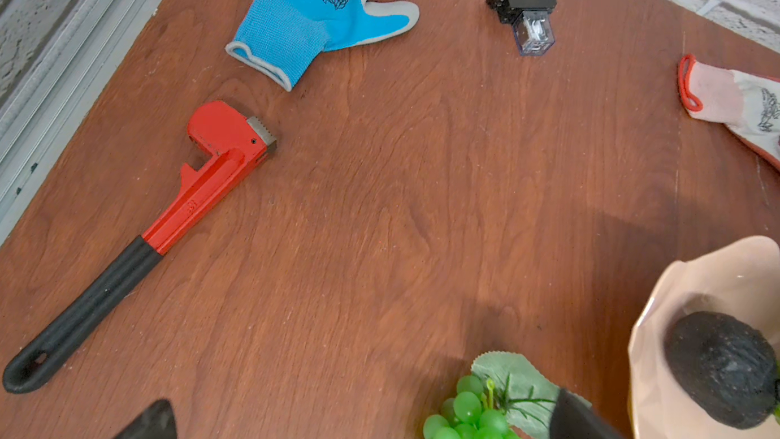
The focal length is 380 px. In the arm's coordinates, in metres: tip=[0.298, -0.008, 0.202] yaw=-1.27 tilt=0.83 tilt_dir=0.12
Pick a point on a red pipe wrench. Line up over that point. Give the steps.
Red pipe wrench: pixel (184, 208)
Spot straight below the gripper: (315, 360)
Gap right in the image ≈ -0.100 m
Gap up in the image ≈ 0.098 m
Image right, in the arm's axes = (cos(yaw), sin(yaw)) = (cos(-1.27), sin(-1.27)) = (0.296, -0.955)
Image up, in the arm's axes = (-sin(yaw), cos(yaw)) = (0.955, 0.296)
Move = gap right × image right + gap up × image up = -0.100 × (0.296, -0.955) + 0.098 × (0.955, 0.296) = (0.064, 0.125) m
Target = tip + move = (0.298, -0.008) + (0.064, 0.125) = (0.362, 0.117) m
Length of the move = √(0.064² + 0.125²) = 0.140 m
Lined up before the move (within 0.02 m)? 0.140 ≥ 0.02, so no
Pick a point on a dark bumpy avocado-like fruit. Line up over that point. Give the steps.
Dark bumpy avocado-like fruit: pixel (718, 368)
Spot straight below the gripper: (315, 360)
Gap right in the image ≈ 0.284 m
Gap up in the image ≈ -0.005 m
Image right, in the arm's axes = (cos(yaw), sin(yaw)) = (cos(-1.27), sin(-1.27)) = (0.296, -0.955)
Image up, in the arm's axes = (-sin(yaw), cos(yaw)) = (0.955, 0.296)
Move = gap right × image right + gap up × image up = 0.284 × (0.296, -0.955) + (-0.005) × (0.955, 0.296) = (0.079, -0.273) m
Target = tip + move = (0.298, -0.008) + (0.079, -0.273) = (0.377, -0.281) m
Length of the move = √(0.079² + (-0.273)²) = 0.284 m
Lined up before the move (within 0.02 m)? 0.284 ≥ 0.02, so no
